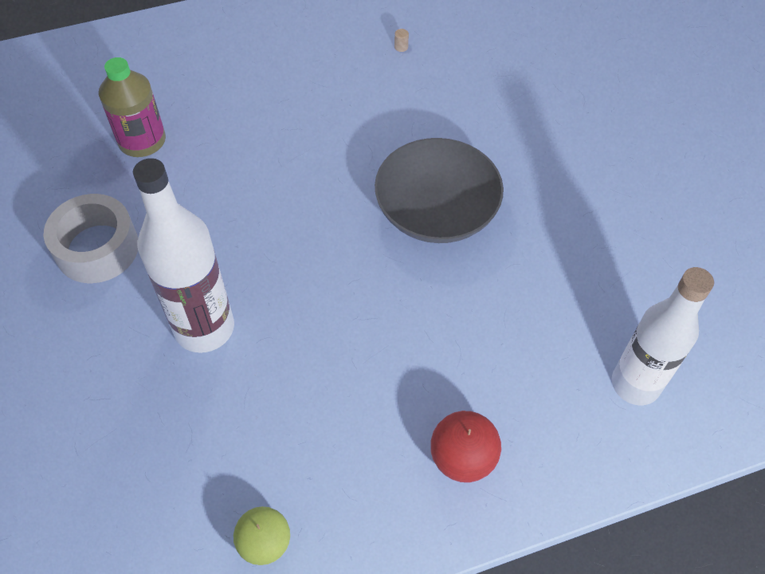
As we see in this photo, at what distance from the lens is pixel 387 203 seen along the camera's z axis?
113.6 cm

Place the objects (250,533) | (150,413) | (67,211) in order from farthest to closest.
(67,211) > (150,413) > (250,533)

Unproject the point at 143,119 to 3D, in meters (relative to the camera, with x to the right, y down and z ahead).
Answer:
(-0.324, -0.227, 1.150)

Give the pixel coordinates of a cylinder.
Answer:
(401, 40)

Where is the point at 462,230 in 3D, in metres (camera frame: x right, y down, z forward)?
(0.106, -0.075, 1.126)

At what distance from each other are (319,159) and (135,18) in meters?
0.421

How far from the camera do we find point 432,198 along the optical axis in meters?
1.162

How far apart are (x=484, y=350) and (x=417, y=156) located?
0.298 metres

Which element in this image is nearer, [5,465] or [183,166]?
[5,465]

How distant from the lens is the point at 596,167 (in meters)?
1.198

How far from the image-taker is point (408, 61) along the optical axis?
1307 mm

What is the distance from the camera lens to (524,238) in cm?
113.2

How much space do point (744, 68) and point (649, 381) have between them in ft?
2.041

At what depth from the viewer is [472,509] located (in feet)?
3.079

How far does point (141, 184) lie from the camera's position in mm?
800

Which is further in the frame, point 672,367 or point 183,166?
point 183,166

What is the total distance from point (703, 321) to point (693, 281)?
0.877 ft

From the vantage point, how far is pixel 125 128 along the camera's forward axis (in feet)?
3.781
